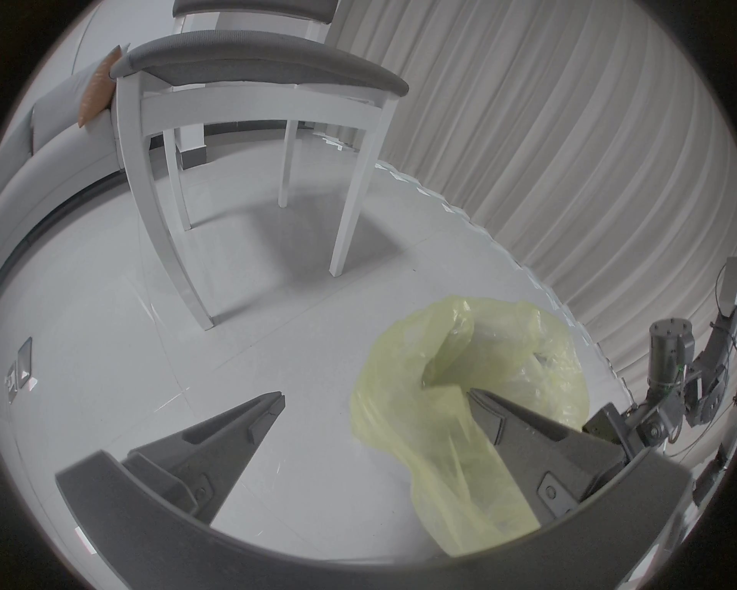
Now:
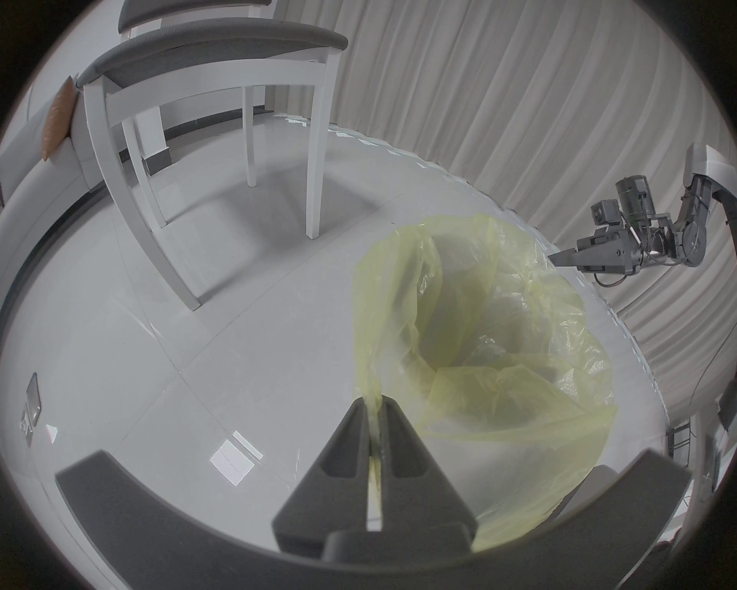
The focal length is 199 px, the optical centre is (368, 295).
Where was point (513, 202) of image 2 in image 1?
[531, 260]
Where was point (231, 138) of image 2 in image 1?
[268, 149]
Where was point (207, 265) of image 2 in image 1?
[226, 284]
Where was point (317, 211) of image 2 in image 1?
[345, 252]
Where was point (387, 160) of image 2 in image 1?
[415, 200]
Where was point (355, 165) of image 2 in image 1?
[385, 201]
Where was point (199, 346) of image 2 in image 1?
[206, 369]
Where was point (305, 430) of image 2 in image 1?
[302, 471]
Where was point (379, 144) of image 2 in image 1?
[409, 181]
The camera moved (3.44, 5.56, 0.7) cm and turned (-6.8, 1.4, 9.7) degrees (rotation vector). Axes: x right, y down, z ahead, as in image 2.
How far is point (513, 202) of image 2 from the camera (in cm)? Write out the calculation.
Match in image 1: (531, 260)
Lens distortion: too large to triangulate
Depth by eye ≈ 99.2 cm
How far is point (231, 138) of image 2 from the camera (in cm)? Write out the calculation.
Match in image 1: (268, 149)
Lens distortion: too large to triangulate
Depth by eye ≈ 88.3 cm
